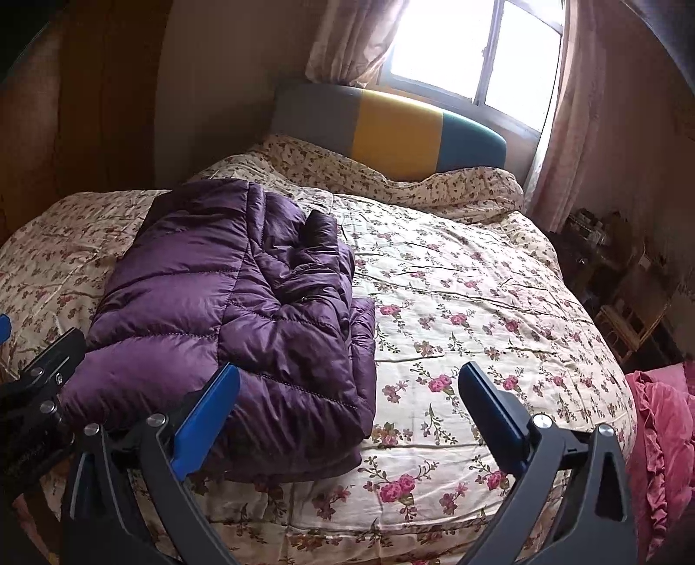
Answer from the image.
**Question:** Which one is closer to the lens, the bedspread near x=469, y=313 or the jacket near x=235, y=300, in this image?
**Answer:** The jacket.

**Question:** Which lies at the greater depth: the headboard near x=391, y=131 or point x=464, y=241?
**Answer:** The headboard near x=391, y=131.

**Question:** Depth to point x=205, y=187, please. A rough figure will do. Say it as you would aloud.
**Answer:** Two hundred ninety-six millimetres.

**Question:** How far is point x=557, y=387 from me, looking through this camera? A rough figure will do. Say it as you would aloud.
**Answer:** Two hundred sixty-five millimetres.

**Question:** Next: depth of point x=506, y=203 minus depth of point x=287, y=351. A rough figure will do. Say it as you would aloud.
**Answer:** Eight hundred sixty millimetres.

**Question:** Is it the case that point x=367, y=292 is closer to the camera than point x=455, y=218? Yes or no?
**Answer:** Yes.

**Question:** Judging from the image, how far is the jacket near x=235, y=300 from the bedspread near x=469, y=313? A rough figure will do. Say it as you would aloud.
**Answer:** Three hundred twenty-six millimetres.

